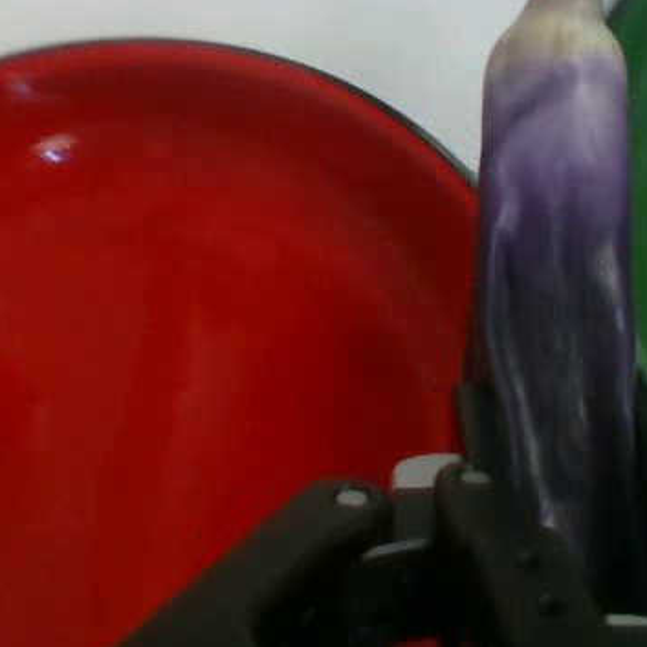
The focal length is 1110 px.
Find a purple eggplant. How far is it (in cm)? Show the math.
Position in the image: (554, 314)
Endpoints: (475, 282), (628, 272)
Apparent size = √((628 - 475)² + (282 - 272)²) = 153 px
Physical size ≈ 2.4 cm
Depth = focal length × physical size / apparent size = 1110 × 2.4 / 153 = 17.4 cm
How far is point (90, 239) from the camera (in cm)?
32.9
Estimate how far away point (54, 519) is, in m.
0.298
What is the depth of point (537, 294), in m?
0.170
